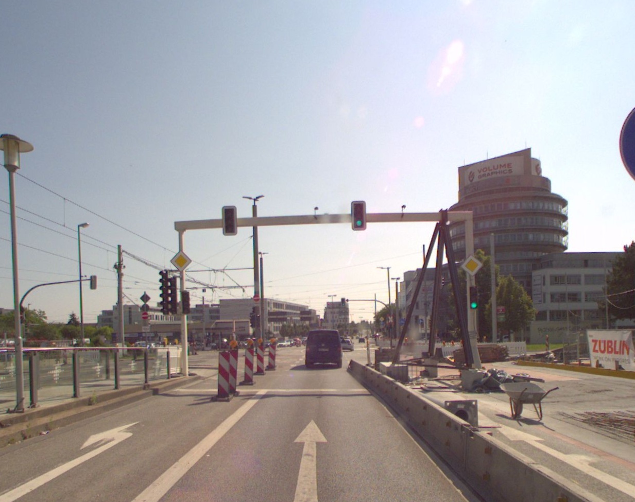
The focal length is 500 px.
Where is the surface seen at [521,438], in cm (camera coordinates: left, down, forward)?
(-301, 273, 708)

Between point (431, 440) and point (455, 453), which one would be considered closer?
point (455, 453)

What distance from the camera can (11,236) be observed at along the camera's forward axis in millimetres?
8305

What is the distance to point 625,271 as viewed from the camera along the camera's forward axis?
6210 cm

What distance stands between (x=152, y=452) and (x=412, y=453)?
347 cm

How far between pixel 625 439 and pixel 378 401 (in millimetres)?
5300

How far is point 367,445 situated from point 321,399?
17.6 feet

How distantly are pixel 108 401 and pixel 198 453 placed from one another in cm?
532

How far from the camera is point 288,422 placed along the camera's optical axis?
8.55 metres

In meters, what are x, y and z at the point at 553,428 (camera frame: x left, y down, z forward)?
(-4.04, 3.01, 8.26)

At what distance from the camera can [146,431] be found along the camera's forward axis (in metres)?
7.79

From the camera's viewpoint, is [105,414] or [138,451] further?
[105,414]

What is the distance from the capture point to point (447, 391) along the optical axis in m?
13.4

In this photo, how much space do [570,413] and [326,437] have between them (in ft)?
17.7

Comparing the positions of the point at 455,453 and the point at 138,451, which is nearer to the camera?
the point at 455,453

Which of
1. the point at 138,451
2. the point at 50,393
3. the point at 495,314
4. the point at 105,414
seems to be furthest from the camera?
the point at 495,314

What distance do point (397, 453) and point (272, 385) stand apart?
387 inches

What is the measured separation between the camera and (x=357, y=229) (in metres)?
18.4

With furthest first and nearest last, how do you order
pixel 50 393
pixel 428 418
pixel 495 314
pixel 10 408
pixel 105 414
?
pixel 495 314, pixel 50 393, pixel 105 414, pixel 10 408, pixel 428 418

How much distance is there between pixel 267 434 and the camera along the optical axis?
7.52 meters

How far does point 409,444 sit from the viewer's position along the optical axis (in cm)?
672

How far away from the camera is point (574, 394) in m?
12.6

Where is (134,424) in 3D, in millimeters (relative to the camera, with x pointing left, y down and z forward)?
(3289, 3059, 8515)
